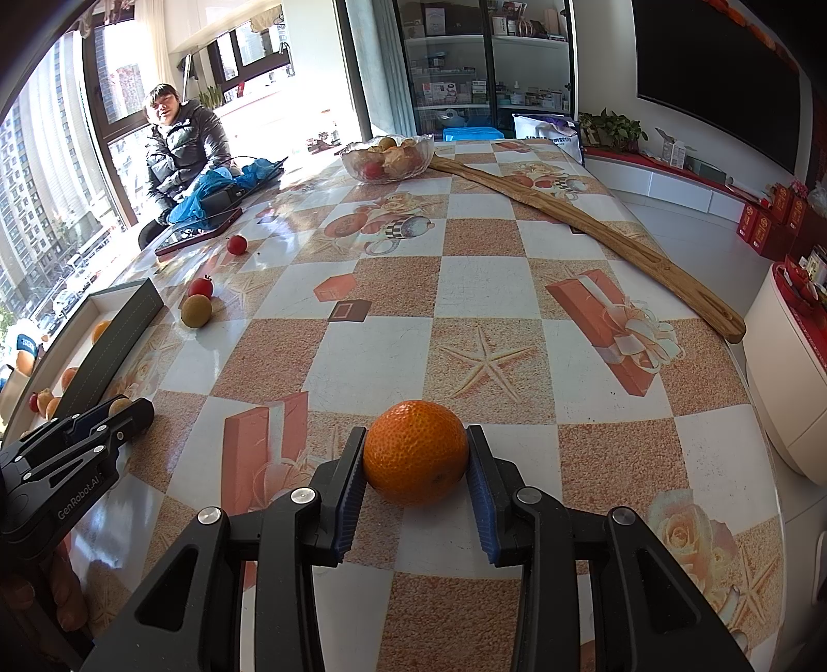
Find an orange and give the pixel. [416, 451]
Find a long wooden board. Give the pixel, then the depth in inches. [584, 222], 8.7 inches
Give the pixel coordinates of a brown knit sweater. The camera can't see the brown knit sweater from here.
